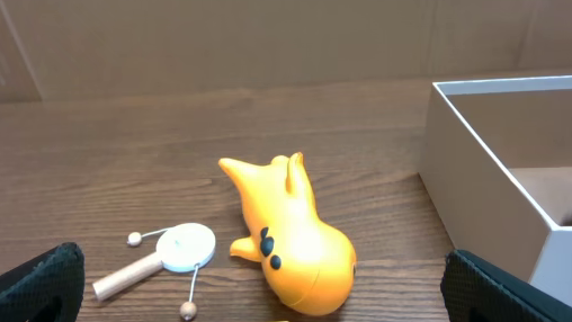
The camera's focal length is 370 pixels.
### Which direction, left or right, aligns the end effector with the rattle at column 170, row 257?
Pretty sure it's left.

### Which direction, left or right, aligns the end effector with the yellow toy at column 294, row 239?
Pretty sure it's right.

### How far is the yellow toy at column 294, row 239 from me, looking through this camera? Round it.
I'd estimate 10 in.

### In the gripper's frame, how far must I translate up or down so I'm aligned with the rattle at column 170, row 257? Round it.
The up/down move of the end effector in its own frame that lines it up with the rattle at column 170, row 257 is 6 in down.

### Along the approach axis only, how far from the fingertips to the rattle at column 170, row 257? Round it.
6 in from the fingertips.

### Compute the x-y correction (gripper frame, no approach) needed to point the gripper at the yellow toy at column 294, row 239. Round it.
It's 1 in to the right and 4 in down in the gripper's frame.

